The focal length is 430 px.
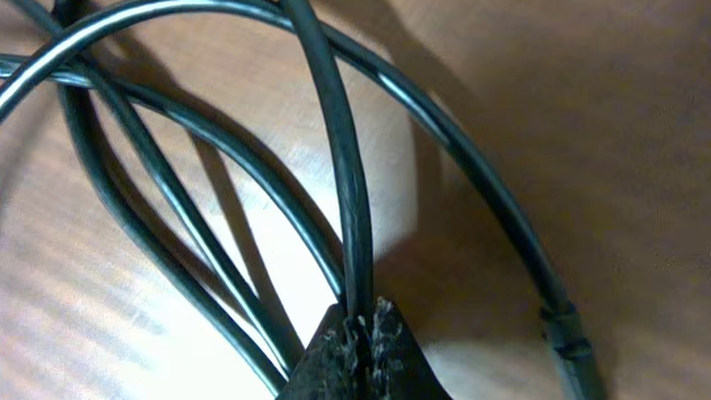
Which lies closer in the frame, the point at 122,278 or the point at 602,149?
the point at 602,149

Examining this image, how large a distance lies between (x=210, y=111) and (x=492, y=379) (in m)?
0.086

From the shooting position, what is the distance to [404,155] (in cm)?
8.7

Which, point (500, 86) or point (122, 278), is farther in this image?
point (122, 278)

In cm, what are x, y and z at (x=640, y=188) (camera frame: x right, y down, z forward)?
(5.3, -0.2, 7.8)

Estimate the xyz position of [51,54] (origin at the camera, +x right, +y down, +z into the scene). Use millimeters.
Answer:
(-65, -31, 90)

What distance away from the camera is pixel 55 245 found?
114mm

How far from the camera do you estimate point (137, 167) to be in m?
0.102

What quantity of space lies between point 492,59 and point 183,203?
0.074 metres

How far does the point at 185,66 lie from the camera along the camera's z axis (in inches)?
3.68

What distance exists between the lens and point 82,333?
119mm

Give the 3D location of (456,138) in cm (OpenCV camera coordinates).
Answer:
(1.9, -1.1, 7.9)

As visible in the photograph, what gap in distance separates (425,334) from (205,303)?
2.10 inches

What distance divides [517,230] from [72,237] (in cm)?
11.0

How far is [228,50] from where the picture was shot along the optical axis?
90mm

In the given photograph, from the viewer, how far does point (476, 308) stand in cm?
9.1

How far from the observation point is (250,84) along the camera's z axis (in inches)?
3.59

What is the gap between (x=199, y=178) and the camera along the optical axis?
99 mm

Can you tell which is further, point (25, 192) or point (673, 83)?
point (25, 192)

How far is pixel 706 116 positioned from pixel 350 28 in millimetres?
66

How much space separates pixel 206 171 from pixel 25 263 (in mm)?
65
